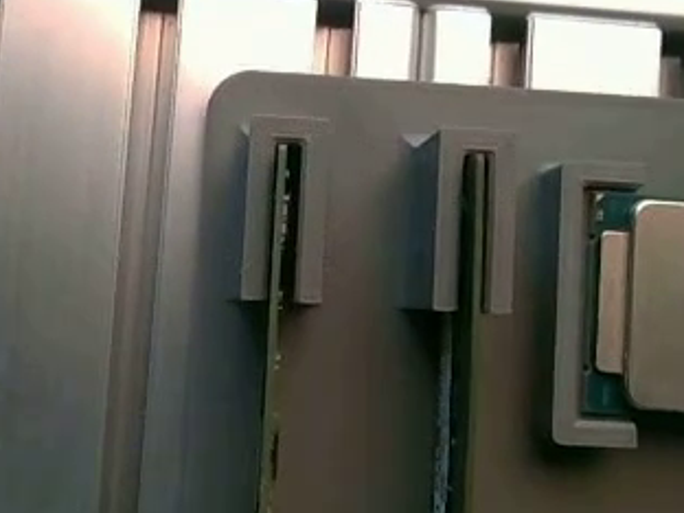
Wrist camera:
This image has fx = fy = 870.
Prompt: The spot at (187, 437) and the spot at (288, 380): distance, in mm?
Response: 25 mm.

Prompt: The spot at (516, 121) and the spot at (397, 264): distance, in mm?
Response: 41 mm.

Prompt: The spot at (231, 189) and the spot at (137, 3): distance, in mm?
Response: 49 mm.

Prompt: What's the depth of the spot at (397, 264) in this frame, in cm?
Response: 19 cm.

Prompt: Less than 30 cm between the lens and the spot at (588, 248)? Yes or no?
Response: Yes.

